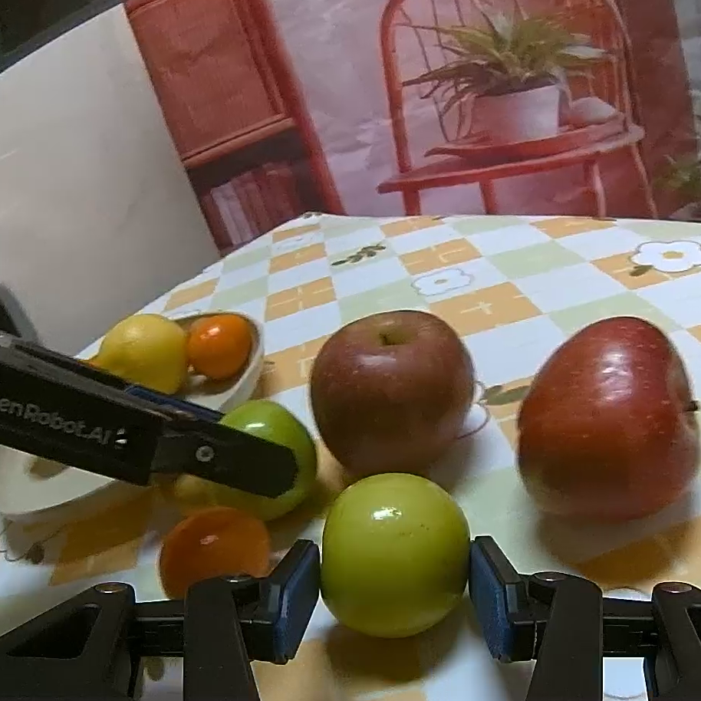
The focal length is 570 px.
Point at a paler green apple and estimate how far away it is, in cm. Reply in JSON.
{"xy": [396, 544], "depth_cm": 12.8}
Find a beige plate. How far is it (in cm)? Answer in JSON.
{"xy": [26, 488], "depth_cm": 29.1}
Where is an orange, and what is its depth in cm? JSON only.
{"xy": [218, 540], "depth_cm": 17.3}
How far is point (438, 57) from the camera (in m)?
0.739
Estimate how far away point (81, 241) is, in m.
1.104
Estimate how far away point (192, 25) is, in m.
0.661
